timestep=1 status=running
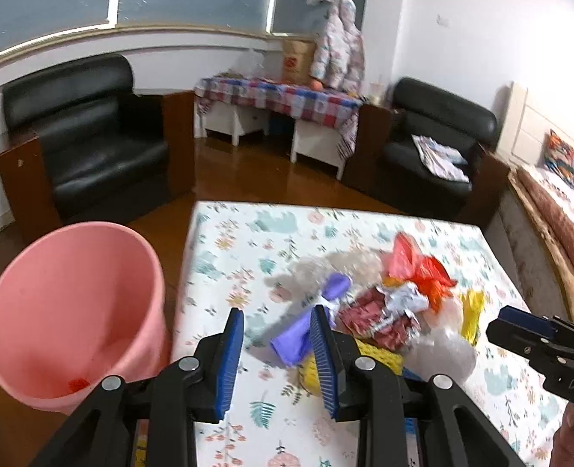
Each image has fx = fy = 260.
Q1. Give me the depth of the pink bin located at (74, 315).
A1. Close to 11 inches.

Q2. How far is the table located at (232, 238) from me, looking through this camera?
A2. Depth: 13 inches.

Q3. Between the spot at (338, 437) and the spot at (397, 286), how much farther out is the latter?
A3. By about 4 inches.

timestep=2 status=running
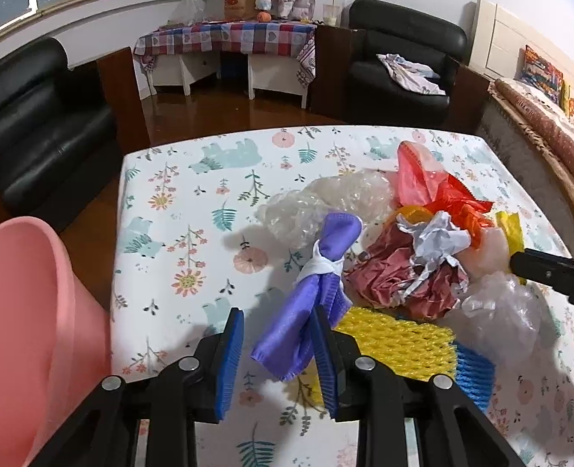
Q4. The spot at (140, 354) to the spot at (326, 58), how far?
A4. That's roughly 56 inches.

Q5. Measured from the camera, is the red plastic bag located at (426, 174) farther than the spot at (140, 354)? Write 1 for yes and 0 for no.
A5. 1

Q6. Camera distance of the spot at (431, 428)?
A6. The depth is 2 inches.

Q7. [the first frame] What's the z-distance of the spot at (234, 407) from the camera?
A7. About 7 inches.

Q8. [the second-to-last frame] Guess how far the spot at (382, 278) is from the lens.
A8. Estimated at 12 inches.

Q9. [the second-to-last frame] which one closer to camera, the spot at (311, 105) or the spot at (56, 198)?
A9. Pretty sure it's the spot at (56, 198).

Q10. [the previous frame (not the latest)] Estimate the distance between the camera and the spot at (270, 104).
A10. Looks like 63 inches.

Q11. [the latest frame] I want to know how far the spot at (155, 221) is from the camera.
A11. The camera is 7 inches from the spot at (155, 221).

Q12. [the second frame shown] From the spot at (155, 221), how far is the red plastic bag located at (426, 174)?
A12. ~9 inches

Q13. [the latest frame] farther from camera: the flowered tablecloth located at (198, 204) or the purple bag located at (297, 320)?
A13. It's the flowered tablecloth.

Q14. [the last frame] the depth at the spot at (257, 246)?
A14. The camera is 7 inches from the spot at (257, 246).

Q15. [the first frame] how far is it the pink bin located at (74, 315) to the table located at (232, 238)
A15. It's about 10 inches.

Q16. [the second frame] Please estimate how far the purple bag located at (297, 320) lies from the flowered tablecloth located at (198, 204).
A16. It comes to 5 inches.

